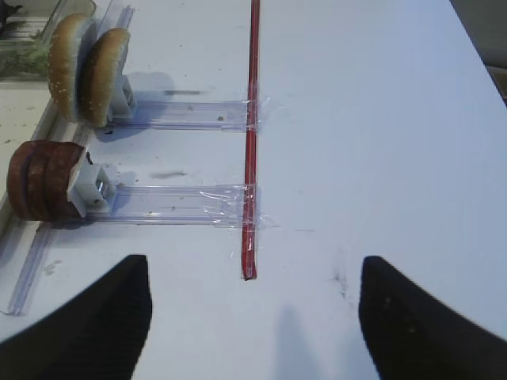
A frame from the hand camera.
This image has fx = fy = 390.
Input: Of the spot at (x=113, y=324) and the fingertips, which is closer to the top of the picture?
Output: the fingertips
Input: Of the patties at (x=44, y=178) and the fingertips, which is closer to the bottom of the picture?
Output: the fingertips
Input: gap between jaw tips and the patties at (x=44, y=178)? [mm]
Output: 227
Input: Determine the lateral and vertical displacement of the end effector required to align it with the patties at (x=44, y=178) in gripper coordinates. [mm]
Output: 152 left, 30 down
